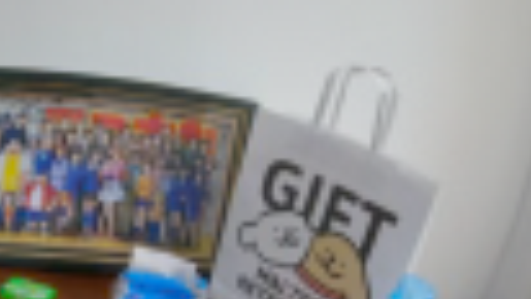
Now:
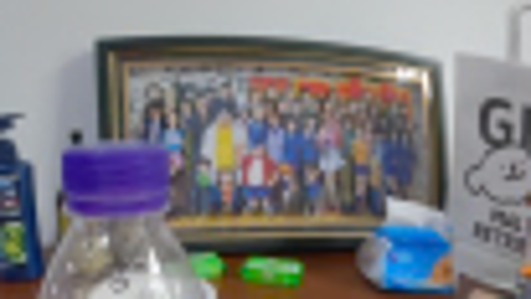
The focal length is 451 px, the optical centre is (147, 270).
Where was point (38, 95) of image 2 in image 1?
out of view
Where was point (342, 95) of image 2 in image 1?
[138, 130]
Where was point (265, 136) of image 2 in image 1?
[49, 166]
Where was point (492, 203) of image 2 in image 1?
[260, 262]
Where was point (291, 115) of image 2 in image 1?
[78, 148]
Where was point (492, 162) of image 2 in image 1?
[266, 223]
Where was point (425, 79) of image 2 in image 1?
[235, 120]
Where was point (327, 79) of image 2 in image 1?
[124, 115]
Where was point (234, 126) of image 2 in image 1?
[22, 154]
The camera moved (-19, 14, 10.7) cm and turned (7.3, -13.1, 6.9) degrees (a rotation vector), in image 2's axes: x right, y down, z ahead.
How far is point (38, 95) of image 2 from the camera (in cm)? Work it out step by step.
Same point in image 1: out of view, so can't triangulate
Estimated depth ≈ 70.7 cm
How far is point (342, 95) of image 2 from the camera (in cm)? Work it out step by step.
Same point in image 1: (138, 130)
Lens distortion: too large to triangulate
Estimated depth ≈ 65.6 cm
